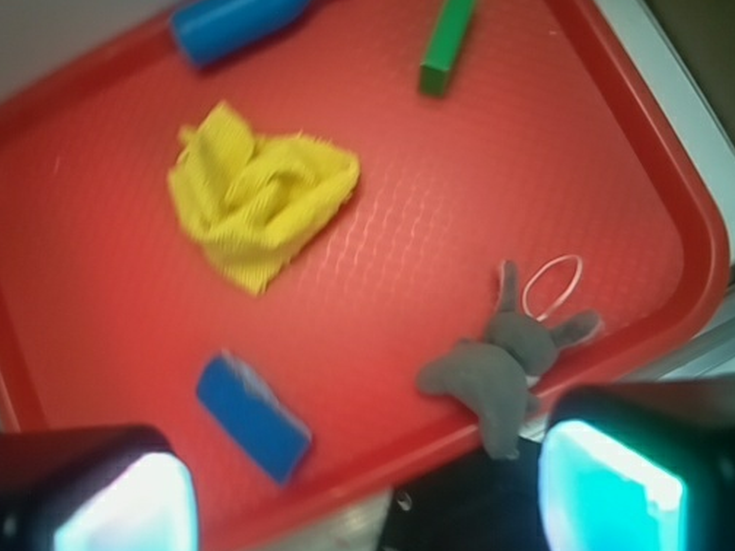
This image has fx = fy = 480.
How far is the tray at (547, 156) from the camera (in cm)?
27.6
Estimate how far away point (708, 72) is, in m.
0.266
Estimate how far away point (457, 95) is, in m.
0.277
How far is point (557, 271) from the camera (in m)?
0.264
